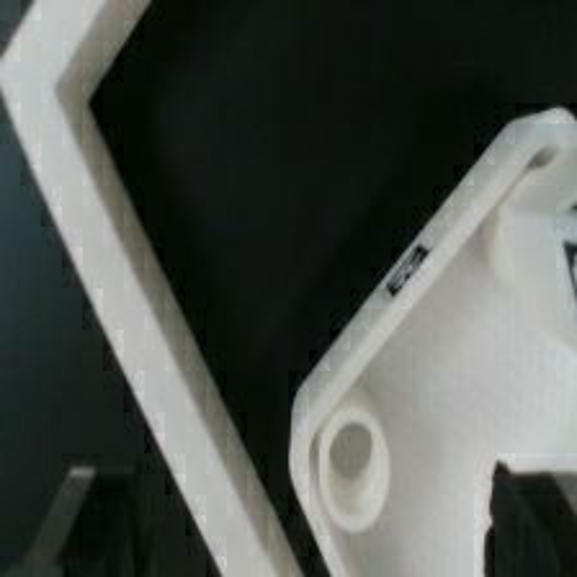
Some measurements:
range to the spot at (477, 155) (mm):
206
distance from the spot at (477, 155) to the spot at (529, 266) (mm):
50
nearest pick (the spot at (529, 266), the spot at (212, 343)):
spot at (529, 266)
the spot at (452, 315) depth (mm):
210
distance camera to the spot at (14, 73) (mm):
178
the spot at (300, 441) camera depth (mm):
188
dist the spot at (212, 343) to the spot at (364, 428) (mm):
84
